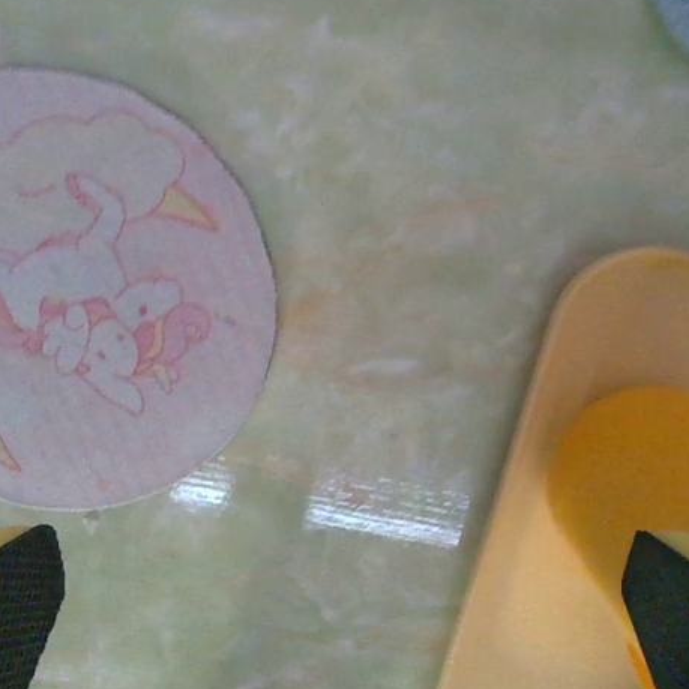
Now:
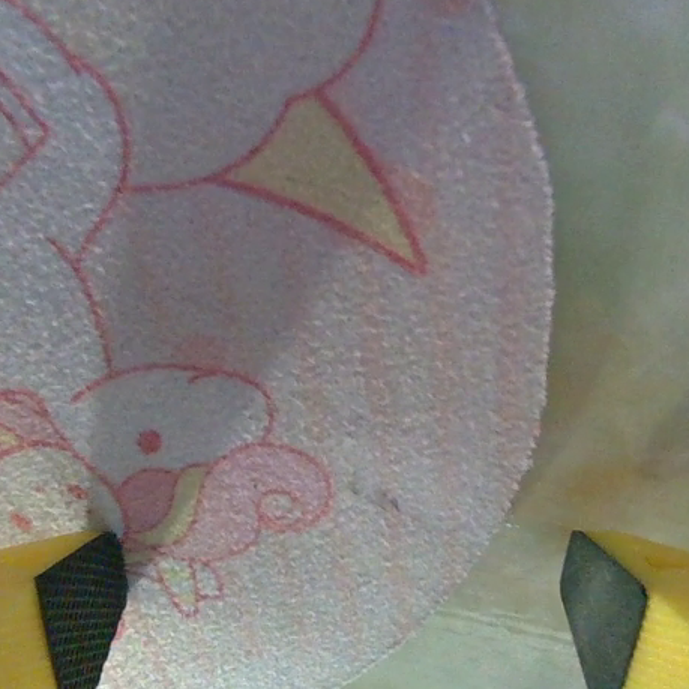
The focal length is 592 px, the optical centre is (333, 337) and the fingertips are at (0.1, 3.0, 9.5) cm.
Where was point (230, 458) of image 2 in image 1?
[172, 311]
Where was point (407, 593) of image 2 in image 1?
[251, 366]
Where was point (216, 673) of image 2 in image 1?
[185, 423]
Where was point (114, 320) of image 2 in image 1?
[127, 266]
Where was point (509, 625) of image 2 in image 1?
[303, 380]
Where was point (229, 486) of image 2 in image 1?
[173, 324]
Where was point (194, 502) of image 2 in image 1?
[162, 334]
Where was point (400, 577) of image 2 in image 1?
[246, 358]
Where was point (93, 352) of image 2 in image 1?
[121, 278]
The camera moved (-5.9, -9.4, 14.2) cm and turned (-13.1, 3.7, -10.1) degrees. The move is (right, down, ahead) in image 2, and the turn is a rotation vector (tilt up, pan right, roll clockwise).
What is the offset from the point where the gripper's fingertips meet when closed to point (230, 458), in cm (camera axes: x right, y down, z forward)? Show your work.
In image 1: (172, 311)
Lens distortion: small
Without the rotation = (172, 311) rotated by (13.1, -3.7, 10.1) degrees = (142, 136)
Shift in y = 136 - 458 = -322 px
Pixels from centre = 136 - 337 = -201 px
Depth = (focal length * move down - pixels from centre * move ahead) / shift = (592 * (-9.4) - (-201) * 14.2) / (-322) = (-5564.8 - (-2854.2)) / (-322) = -2710.6 / (-322) = 8.4 cm
Right of the camera = (x - centre x) * depth / focal length = (230 - 333) * 8.4 / 592 = -1.5 cm
Down from the camera = (y - centre y) * depth / focal length = (458 - 337) * 8.4 / 592 = 1.7 cm
From the fingertips = (right, down, depth) - fingertips = (-1.5, 1.7, 8.4) - (0.1, 3.0, 9.5) = (-1.6, -1.3, -1.1) cm
Between the fingers? maybe
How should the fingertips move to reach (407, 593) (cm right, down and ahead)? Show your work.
In image 1: (251, 366)
Lens distortion: small
Without the rotation = (251, 366) rotated by (13.1, -3.7, 10.1) degrees = (218, 211)
Shift in y = 211 - 593 = -382 px
Pixels from centre = 211 - 337 = -126 px
Depth = (focal length * move down - pixels from centre * move ahead) / shift = (592 * (-9.4) - (-126) * 14.2) / (-382) = (-5564.8 - (-1789.2)) / (-382) = -3775.6 / (-382) = 9.9 cm
Right of the camera = (x - centre x) * depth / focal length = (407 - 333) * 9.9 / 592 = 1.2 cm
Down from the camera = (y - centre y) * depth / focal length = (593 - 337) * 9.9 / 592 = 4.3 cm
From the fingertips = (right, down, depth) - fingertips = (1.2, 4.3, 9.9) - (0.1, 3.0, 9.5) = (1.1, 1.3, 0.4) cm
Between the fingers? maybe
